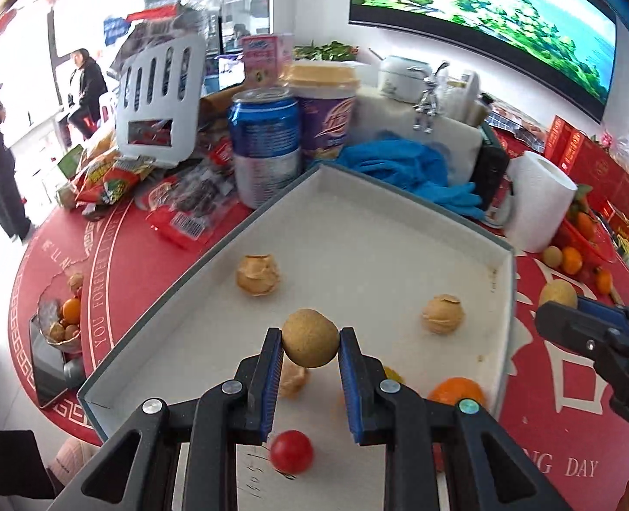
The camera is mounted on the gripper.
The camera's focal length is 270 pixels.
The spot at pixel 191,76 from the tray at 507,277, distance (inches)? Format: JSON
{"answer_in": 12.0}
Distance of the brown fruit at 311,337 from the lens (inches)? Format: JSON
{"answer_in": 4.1}
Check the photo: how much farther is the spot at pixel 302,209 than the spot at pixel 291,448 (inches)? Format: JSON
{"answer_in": 5.5}
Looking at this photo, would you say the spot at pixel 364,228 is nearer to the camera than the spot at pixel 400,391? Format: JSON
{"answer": false}
